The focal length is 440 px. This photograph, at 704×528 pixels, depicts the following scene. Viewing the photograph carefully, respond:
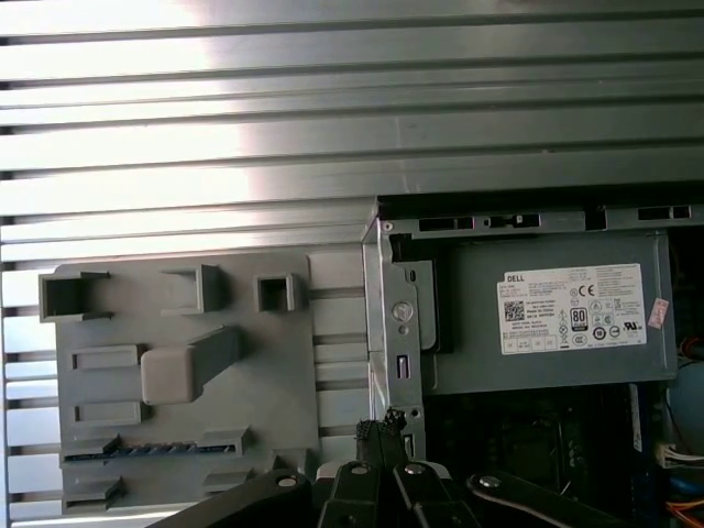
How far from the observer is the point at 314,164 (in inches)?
15.12

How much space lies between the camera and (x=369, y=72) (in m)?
0.39

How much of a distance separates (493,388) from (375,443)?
0.337 feet

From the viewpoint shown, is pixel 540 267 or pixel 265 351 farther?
pixel 265 351

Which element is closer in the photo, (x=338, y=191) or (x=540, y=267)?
(x=540, y=267)

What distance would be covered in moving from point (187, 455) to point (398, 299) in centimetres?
26.4

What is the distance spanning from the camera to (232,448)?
35.2 centimetres

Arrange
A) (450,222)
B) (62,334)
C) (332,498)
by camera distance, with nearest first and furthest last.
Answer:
(332,498) → (450,222) → (62,334)

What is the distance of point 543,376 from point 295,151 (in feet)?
0.89

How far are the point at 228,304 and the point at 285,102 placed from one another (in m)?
0.18

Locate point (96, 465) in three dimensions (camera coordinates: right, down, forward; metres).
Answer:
(-0.215, 0.166, 0.364)

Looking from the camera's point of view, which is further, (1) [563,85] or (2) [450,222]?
(1) [563,85]

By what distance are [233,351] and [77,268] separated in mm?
156

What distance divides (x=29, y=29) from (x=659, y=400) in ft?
2.10

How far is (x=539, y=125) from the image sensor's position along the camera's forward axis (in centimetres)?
38.8

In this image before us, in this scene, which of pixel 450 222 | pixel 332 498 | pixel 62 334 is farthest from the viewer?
pixel 62 334

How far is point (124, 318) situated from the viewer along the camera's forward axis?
1.216ft

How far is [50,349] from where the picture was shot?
37.5cm

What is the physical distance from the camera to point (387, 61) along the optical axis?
1.270 ft

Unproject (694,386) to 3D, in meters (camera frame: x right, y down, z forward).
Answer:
(0.297, 0.101, 0.372)

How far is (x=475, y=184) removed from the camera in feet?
1.26

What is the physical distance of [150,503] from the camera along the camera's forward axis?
36.6 centimetres

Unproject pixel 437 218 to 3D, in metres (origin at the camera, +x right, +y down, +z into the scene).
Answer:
(0.043, -0.026, 0.216)
